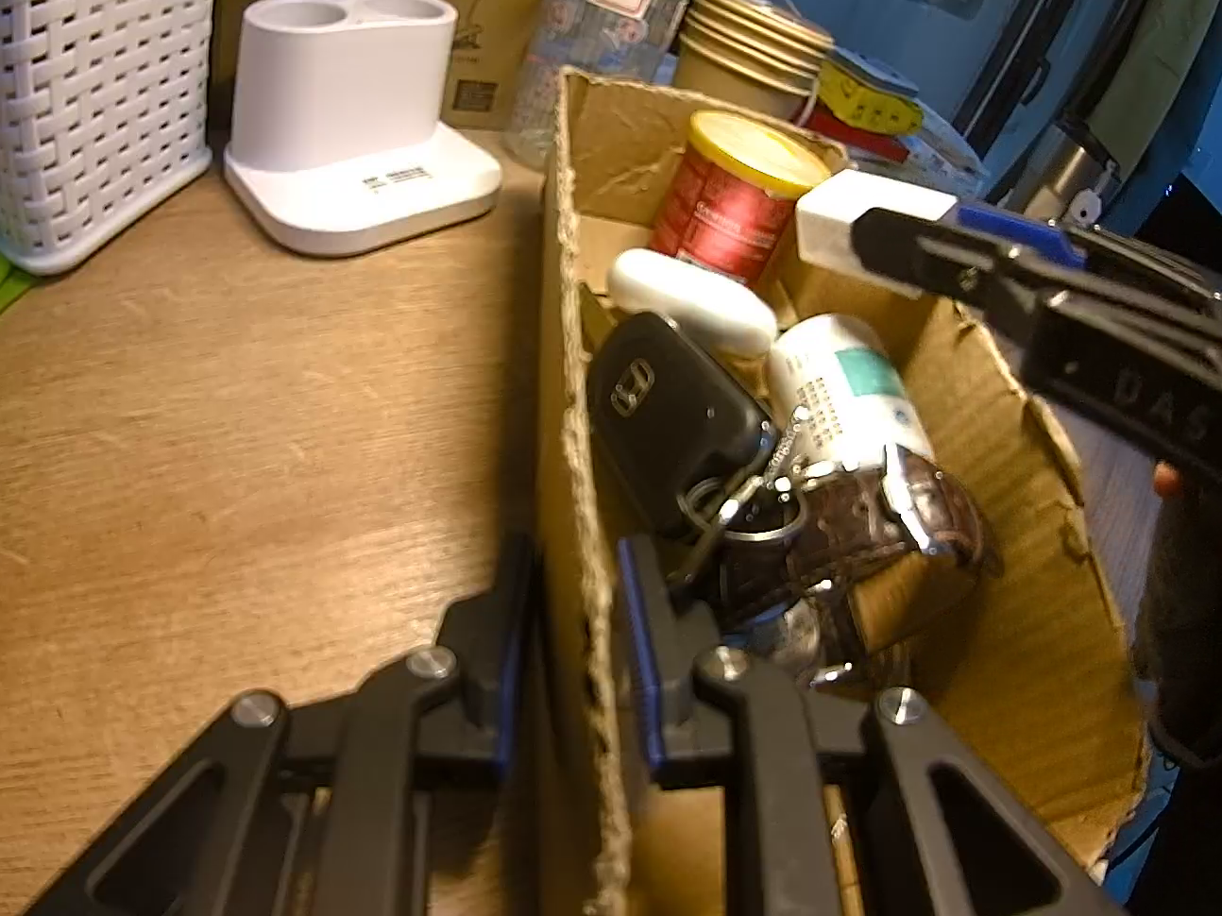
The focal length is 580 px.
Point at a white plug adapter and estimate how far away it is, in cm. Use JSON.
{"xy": [868, 210], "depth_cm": 13.2}
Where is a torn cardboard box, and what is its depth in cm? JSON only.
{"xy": [1019, 584], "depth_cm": 11.2}
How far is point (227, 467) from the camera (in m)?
0.127
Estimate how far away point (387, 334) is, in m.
0.171
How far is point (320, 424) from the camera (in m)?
0.143
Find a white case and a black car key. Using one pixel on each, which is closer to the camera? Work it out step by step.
White case: at (691, 299), depth ≈ 16.6 cm
Black car key: at (669, 415), depth ≈ 13.2 cm
Depths: 13.2 < 16.6
Answer: black car key
